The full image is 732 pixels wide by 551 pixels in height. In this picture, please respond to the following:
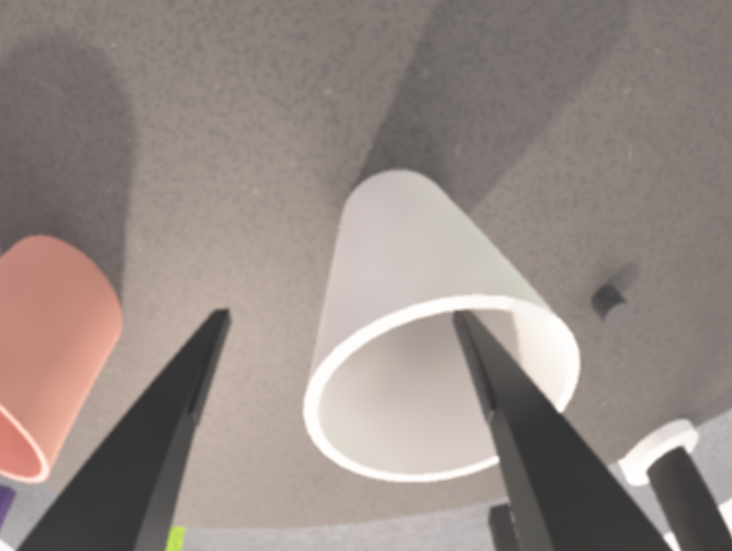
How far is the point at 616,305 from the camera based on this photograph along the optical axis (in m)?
0.220

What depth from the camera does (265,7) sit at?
5.72 inches

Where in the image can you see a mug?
(17, 356)

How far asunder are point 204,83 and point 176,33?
0.026 meters

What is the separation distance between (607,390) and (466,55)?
0.893ft

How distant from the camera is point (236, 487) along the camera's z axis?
33.2cm

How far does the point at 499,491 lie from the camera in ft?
1.195

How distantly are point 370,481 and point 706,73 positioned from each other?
1.232 feet

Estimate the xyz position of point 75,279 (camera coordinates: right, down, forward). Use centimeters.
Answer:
(-15.1, 0.5, 18.7)

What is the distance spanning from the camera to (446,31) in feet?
0.511

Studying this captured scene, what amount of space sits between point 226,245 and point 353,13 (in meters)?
0.125

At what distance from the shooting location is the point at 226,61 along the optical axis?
6.16 inches

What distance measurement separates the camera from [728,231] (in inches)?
8.73

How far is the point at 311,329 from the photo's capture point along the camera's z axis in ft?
0.775

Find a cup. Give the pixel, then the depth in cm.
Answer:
[420, 364], 16.4 cm

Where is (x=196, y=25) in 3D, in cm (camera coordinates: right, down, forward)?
(-7.0, -10.4, 14.6)

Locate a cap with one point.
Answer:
[610, 305]
